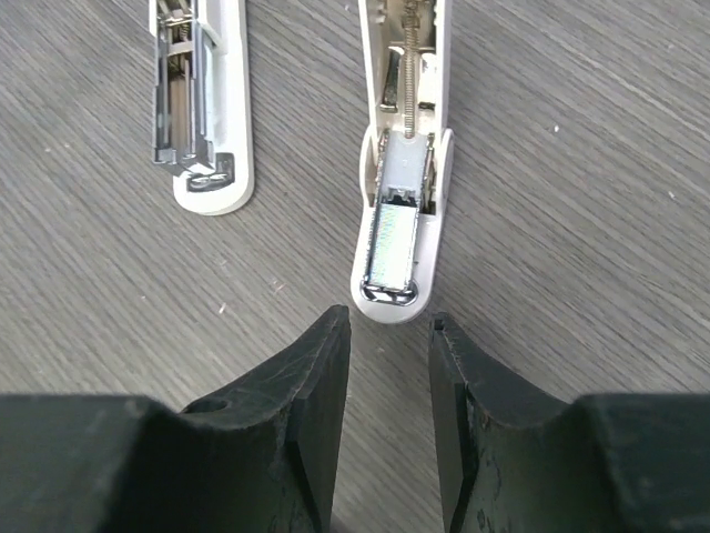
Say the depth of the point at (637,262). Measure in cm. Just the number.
15.0

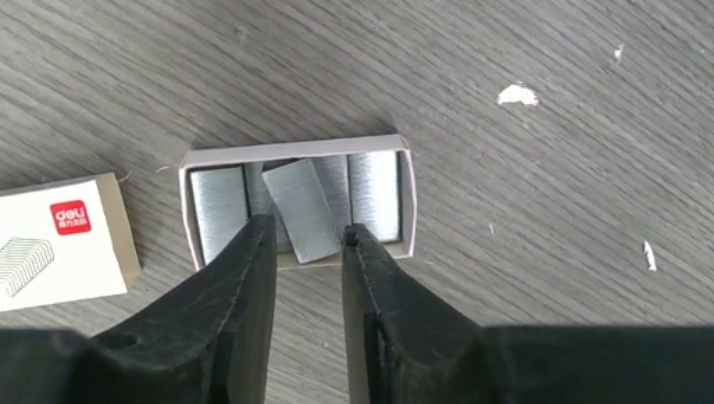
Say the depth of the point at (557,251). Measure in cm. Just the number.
17.6

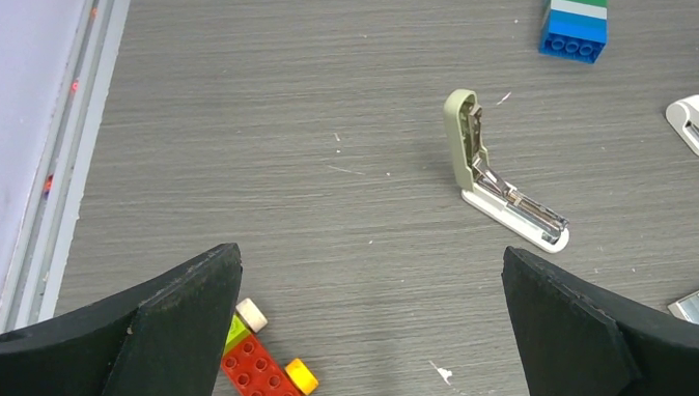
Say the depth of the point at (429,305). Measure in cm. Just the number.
37.8

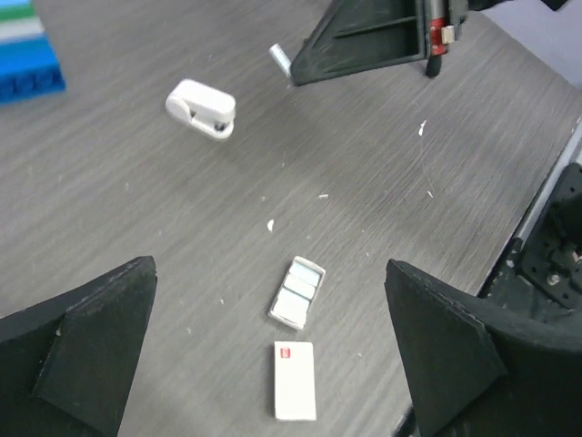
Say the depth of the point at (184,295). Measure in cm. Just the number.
31.6

